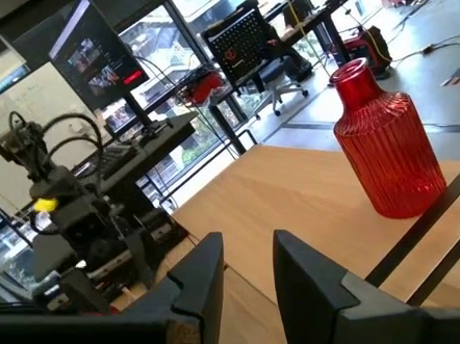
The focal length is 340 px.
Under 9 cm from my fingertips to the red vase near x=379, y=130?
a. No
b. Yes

a

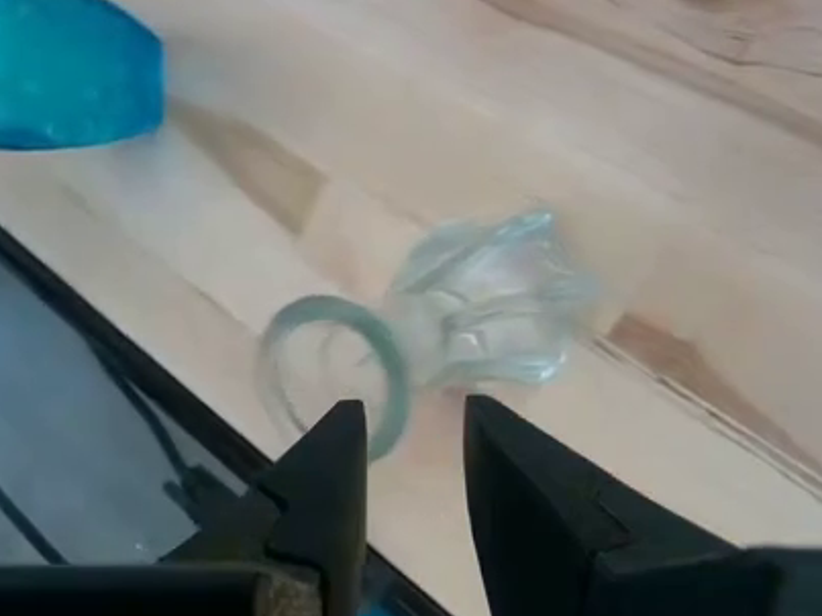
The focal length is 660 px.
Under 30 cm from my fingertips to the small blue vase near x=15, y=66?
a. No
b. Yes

b

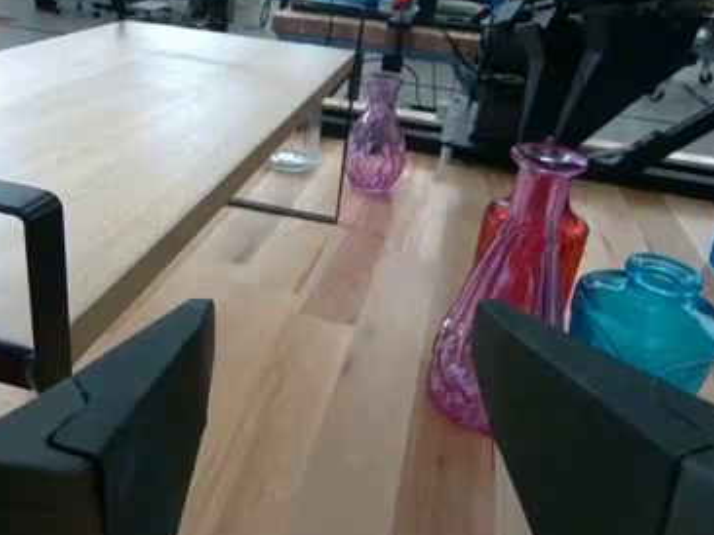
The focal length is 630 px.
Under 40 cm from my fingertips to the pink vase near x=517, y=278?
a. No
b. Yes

b

